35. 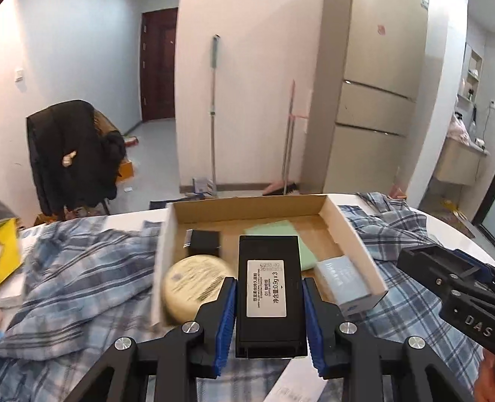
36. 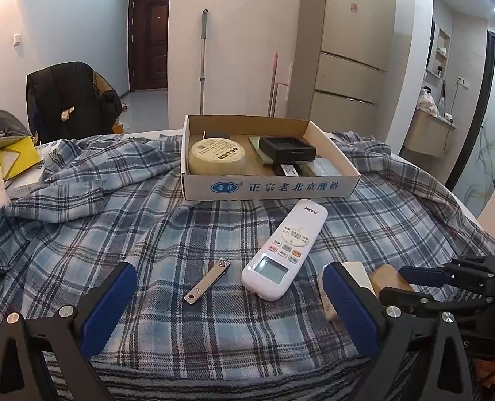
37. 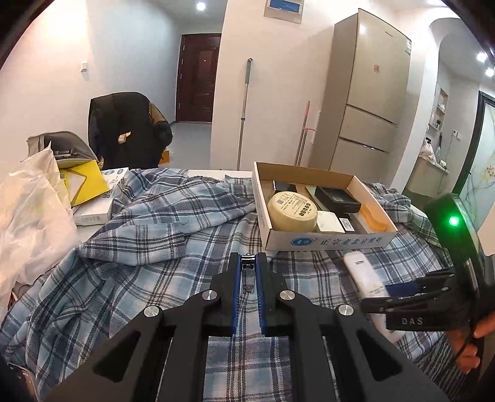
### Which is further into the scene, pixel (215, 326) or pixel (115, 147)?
Pixel (115, 147)

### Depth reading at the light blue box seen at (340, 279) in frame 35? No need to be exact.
24cm

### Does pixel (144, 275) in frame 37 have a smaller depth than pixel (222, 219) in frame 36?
Yep

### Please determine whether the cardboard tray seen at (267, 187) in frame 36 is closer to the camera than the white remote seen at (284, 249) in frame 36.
Nope

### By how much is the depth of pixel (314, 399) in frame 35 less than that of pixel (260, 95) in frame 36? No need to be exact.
144cm

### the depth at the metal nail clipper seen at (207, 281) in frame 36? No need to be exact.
18cm

